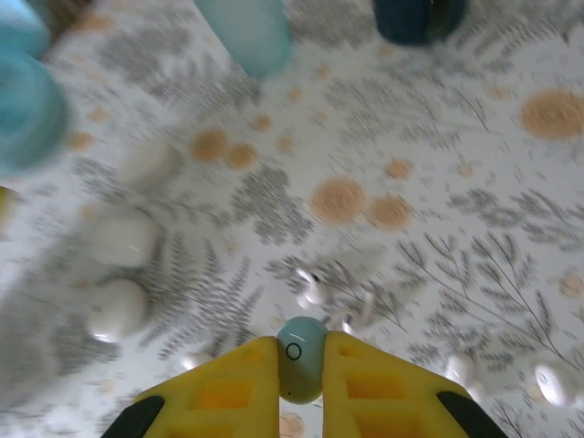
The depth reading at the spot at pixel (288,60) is 36.7 centimetres.
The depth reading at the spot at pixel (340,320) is 24.4 centimetres.
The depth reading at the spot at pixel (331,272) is 26.0 centimetres.
